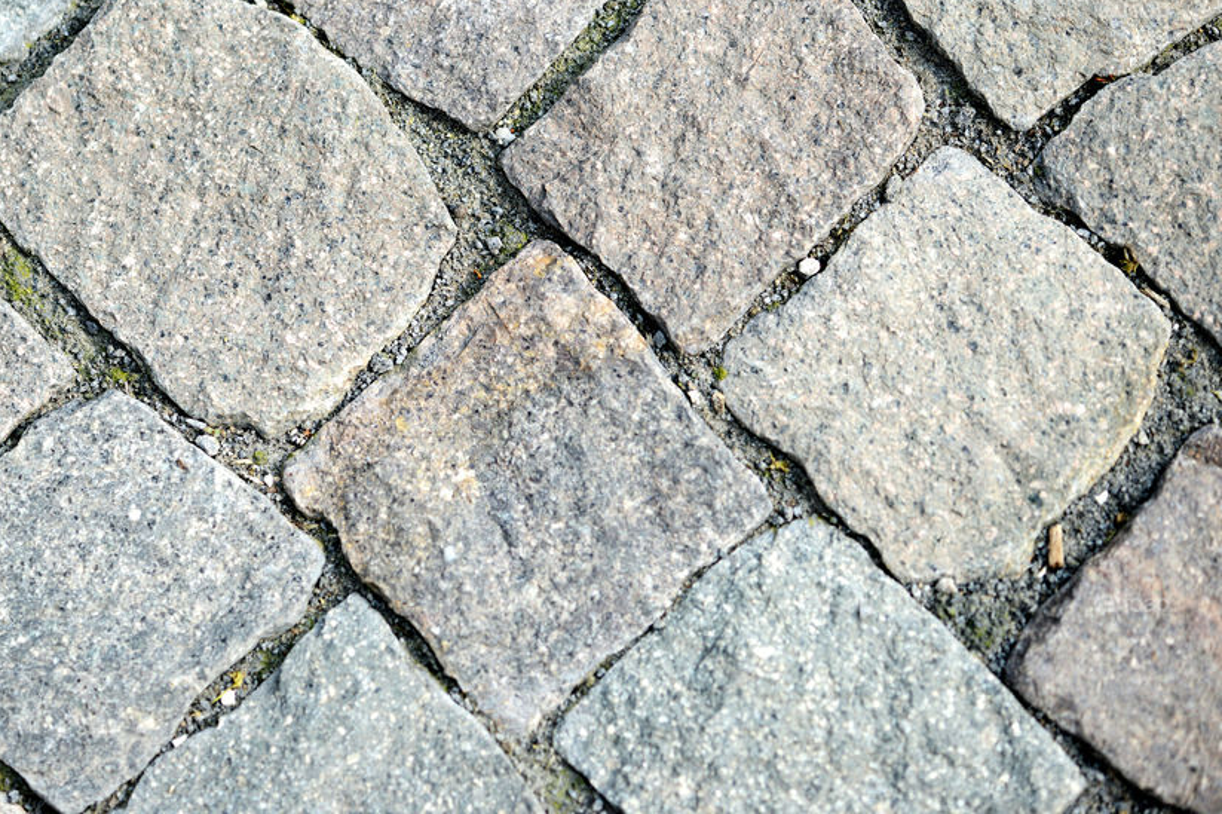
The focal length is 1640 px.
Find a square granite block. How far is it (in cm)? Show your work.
Pixel: (529, 487)
Endpoints: (507, 728), (551, 247)
Apparent size = √((551 − 507)² + (728 − 247)²) = 483 px
True size ≈ 13.0 cm
Depth = focal length × true size ÷ apparent size = 1640 × 13.0 ÷ 483 = 44.1 cm
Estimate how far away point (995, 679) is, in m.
0.429
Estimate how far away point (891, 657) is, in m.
0.428
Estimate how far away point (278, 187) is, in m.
0.456
